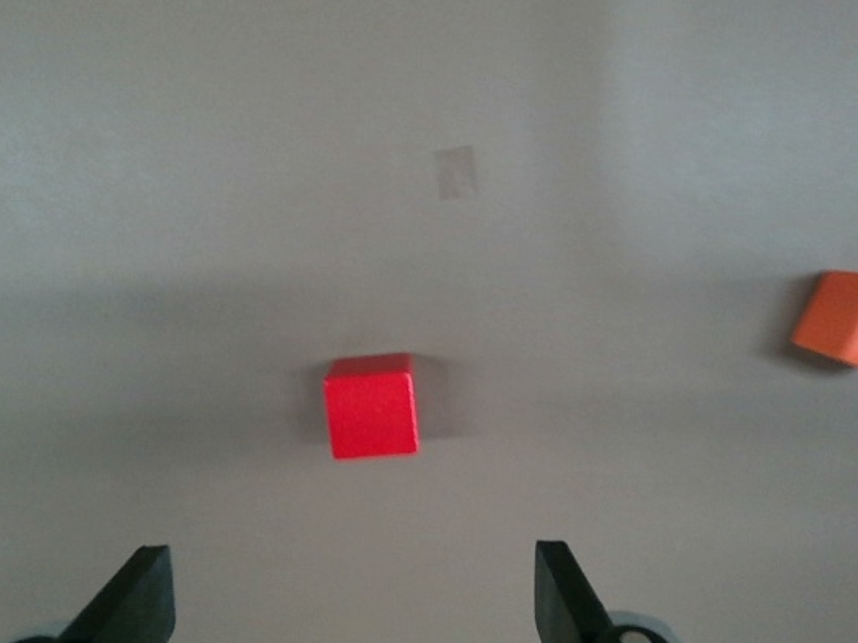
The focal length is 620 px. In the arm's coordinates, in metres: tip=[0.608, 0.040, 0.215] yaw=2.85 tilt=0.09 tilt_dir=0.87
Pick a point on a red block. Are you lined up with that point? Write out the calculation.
Red block: pixel (368, 388)
Going straight down, the gripper lands at: (388, 380)
Error right in the picture: about -0.012 m
Error up in the picture: about -0.005 m
Picture right, in the arm's axes = (cos(yaw), sin(yaw)) = (cos(2.85), sin(2.85)) = (-0.958, 0.287)
Picture up, in the arm's axes = (-sin(yaw), cos(yaw)) = (-0.287, -0.958)
Move = error right * picture right + error up * picture up = -0.012 * (-0.958, 0.287) + (-0.005) * (-0.287, -0.958) = (0.013, 0.001) m
Target = tip + move = (0.608, 0.040) + (0.013, 0.001) = (0.621, 0.041) m
Distance to move = sqrt(0.013^2 + 0.001^2) = 0.013 m
Lined up (within 0.02 m)? 0.013 < 0.02, so yes
